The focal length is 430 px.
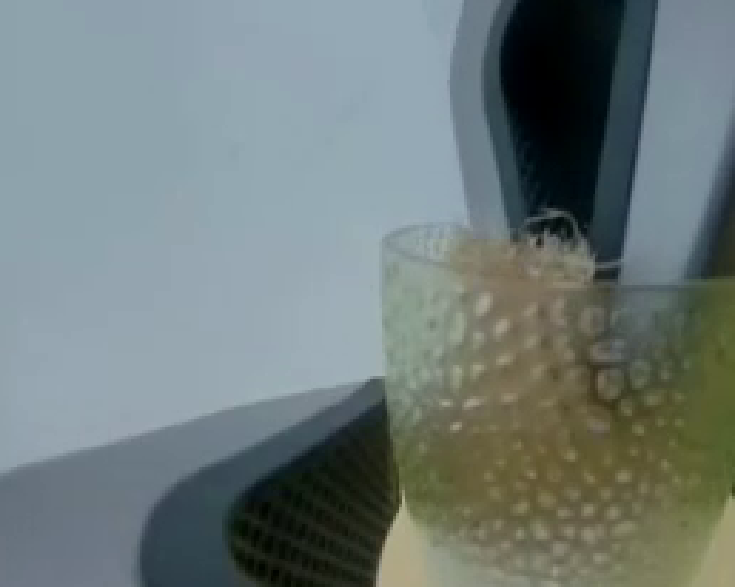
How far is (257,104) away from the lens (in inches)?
21.64

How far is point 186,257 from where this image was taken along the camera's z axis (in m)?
0.471

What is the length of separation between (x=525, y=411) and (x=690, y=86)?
1.98 inches

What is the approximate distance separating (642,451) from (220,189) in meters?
0.513

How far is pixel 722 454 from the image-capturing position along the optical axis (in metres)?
0.055

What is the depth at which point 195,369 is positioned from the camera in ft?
1.484

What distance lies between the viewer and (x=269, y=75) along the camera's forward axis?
56.5cm

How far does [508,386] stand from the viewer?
58 millimetres

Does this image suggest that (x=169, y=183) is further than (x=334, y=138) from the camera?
No

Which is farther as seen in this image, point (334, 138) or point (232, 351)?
point (334, 138)

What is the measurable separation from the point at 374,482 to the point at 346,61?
2.266 ft

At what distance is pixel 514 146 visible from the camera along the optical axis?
0.082 m

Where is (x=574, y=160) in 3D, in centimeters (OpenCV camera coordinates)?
(4.2, -2.7, 8.1)

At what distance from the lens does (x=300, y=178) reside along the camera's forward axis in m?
0.567

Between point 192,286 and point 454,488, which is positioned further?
point 192,286

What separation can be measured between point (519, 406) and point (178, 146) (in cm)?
51.3

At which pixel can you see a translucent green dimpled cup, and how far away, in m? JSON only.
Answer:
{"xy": [571, 426], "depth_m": 0.056}

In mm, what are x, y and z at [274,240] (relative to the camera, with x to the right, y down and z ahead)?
(-108, -58, 531)
